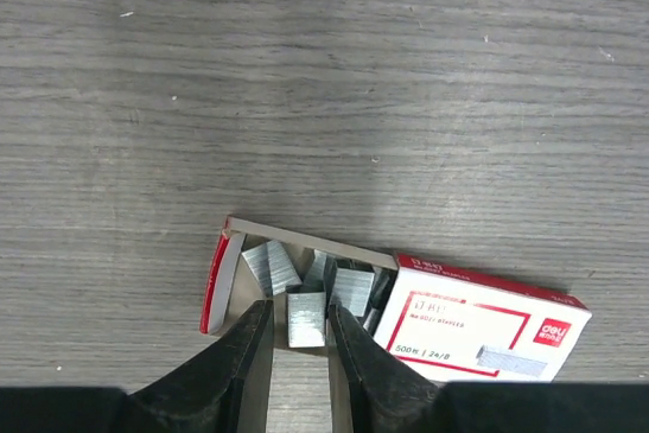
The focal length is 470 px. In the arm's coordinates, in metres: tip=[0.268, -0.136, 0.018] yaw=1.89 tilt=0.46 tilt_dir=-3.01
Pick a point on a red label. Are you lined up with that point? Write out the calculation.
Red label: at (551, 333)
Spot straight below the gripper: (298, 312)
Gap right in the image: about 0.085 m
Gap up in the image: about -0.008 m
Image right, in the arm's axes = (cos(yaw), sin(yaw)) = (cos(1.89), sin(1.89)) = (-0.314, 0.949)
Image up, in the arm's axes = (-sin(yaw), cos(yaw)) = (-0.949, -0.314)
Move = gap right * image right + gap up * image up = 0.085 * (-0.314, 0.949) + (-0.008) * (-0.949, -0.314) = (-0.019, 0.083) m
New position = tip + move = (0.268, -0.136) + (-0.019, 0.083) = (0.249, -0.053) m
Distance to move = sqrt((-0.019)^2 + 0.083^2) = 0.085 m
Lined up (within 0.02 m)? 0.085 >= 0.02, so no
